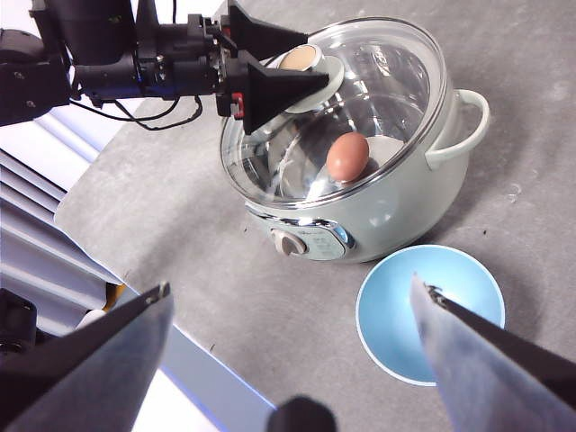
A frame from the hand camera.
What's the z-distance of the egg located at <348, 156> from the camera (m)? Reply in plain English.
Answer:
The egg located at <348, 156> lies at roughly 0.418 m from the camera.
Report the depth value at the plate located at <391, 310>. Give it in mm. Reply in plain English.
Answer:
The camera is separated from the plate located at <391, 310> by 381 mm.
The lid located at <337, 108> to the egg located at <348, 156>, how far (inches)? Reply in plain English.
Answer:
The real-world distance between the lid located at <337, 108> and the egg located at <348, 156> is approximately 3.2 in.
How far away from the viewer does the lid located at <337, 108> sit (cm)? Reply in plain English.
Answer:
From the lens, the lid located at <337, 108> is about 46.9 cm away.
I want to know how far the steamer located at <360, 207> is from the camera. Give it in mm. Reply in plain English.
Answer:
The estimated depth of the steamer located at <360, 207> from the camera is 339 mm.
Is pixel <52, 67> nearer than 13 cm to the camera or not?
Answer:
no
